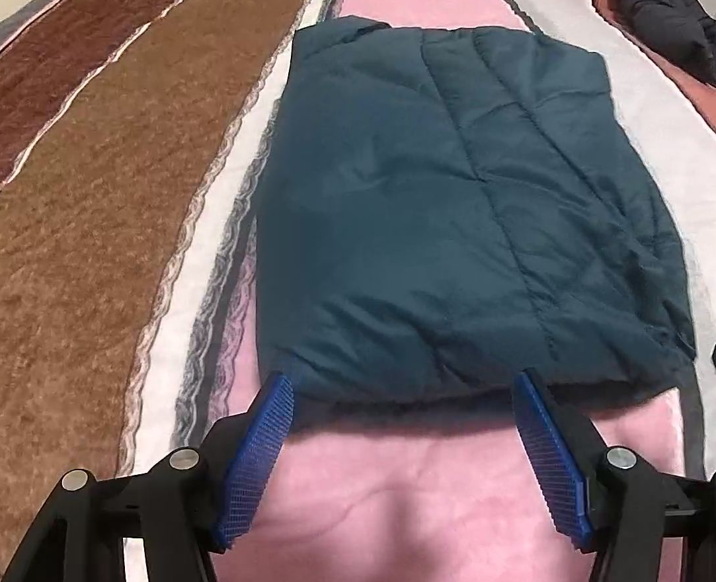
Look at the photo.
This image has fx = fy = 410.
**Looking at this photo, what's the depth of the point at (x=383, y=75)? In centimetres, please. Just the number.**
23.3

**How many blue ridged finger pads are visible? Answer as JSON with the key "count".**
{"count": 2}

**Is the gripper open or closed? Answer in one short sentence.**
The gripper is open.

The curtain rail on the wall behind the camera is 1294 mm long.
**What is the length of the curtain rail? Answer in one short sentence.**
The curtain rail is 1294 mm long.

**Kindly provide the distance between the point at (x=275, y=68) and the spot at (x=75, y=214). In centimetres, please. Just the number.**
28.9

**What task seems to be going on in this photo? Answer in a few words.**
Folding a padded garment

